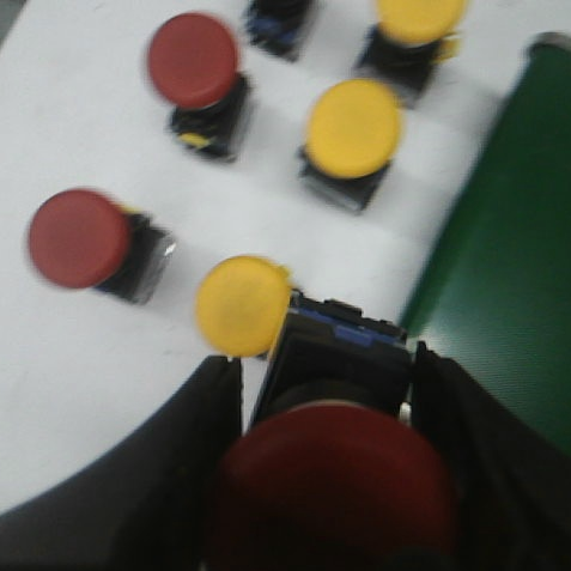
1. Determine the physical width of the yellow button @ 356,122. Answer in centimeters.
3.6 centimeters.
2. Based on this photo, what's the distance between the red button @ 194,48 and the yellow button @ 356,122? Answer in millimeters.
70 millimeters.
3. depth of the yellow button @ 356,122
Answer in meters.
0.231 meters.
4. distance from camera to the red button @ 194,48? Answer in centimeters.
23.4 centimeters.
